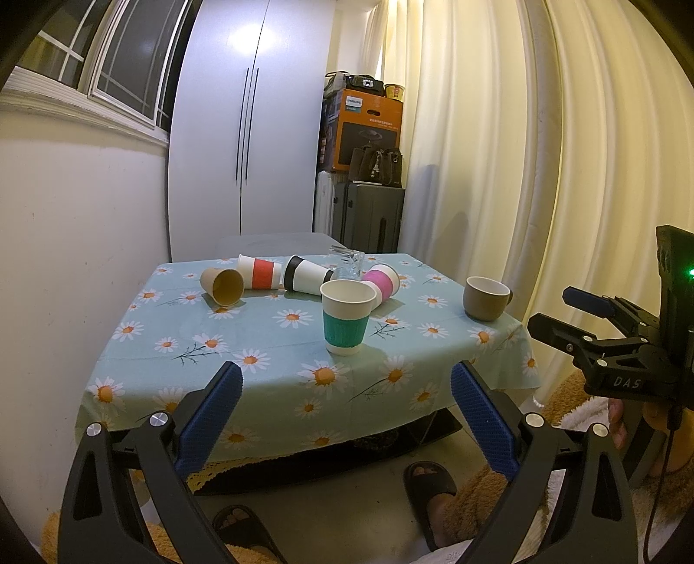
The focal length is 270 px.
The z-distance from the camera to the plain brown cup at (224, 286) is 464 millimetres.
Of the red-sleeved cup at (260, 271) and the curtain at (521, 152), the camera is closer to the red-sleeved cup.
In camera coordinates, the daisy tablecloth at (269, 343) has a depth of 381 millimetres.
